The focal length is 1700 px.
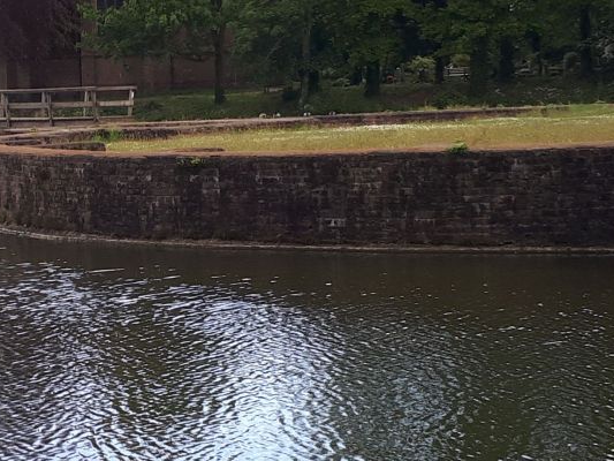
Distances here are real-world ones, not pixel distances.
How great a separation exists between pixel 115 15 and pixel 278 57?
5.78 meters

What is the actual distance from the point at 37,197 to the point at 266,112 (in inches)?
955

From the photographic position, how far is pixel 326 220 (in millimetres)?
19641

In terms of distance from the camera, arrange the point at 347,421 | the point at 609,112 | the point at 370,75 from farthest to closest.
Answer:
the point at 370,75 → the point at 609,112 → the point at 347,421

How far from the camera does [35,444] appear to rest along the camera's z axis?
10545mm

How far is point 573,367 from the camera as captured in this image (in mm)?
12845

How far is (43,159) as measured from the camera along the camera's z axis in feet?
71.7

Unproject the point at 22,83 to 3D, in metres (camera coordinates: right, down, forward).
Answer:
(-9.29, -4.84, 55.20)

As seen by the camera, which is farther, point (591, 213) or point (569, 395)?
point (591, 213)

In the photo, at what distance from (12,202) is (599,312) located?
1005 centimetres

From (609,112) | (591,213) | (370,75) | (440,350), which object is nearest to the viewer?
(440,350)

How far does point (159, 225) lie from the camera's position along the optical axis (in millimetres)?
20487

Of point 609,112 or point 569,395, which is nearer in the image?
point 569,395

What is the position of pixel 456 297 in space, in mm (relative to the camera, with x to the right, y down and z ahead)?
(1362, 624, 16127)

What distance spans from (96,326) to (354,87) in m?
36.3

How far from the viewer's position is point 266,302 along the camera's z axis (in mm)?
15991

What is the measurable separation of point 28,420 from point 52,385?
1.08 meters

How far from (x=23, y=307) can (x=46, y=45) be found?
124ft

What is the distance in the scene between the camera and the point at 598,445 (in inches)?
417

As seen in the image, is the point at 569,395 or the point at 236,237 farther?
the point at 236,237

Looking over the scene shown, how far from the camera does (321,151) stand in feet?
65.1

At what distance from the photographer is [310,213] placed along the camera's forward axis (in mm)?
19691

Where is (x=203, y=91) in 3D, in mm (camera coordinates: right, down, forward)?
(-3284, -4412, 54138)
